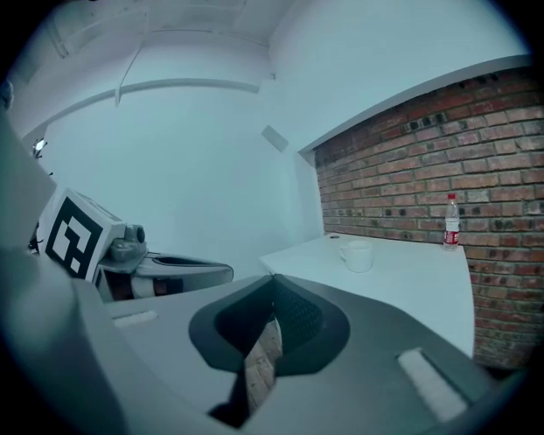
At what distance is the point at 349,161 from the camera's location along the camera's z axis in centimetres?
71.3

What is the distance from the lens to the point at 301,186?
3.083 ft

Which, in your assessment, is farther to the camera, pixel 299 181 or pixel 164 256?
pixel 299 181

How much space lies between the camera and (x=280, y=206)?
3.311ft

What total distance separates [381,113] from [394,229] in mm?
618

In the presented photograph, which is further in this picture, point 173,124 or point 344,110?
point 173,124

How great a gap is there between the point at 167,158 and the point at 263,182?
2.228 ft

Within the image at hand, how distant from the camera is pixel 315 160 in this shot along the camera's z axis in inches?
38.21

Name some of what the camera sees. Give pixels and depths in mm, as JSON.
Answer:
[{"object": "white cup", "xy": [357, 256], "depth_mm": 383}]

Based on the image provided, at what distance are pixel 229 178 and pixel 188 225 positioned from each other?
0.407 metres

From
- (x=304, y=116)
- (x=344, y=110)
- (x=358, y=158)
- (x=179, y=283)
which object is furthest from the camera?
(x=304, y=116)

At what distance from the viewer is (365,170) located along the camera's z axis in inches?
25.03

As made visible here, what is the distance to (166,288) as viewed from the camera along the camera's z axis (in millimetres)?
90

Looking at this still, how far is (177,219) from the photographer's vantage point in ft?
2.368

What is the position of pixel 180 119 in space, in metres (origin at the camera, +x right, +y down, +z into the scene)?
(-0.649, -0.683, 0.691)

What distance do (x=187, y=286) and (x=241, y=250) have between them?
2.663 ft

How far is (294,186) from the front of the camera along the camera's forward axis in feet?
3.148

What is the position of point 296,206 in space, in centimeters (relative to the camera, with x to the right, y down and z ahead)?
(18.1, -8.5, 97.8)
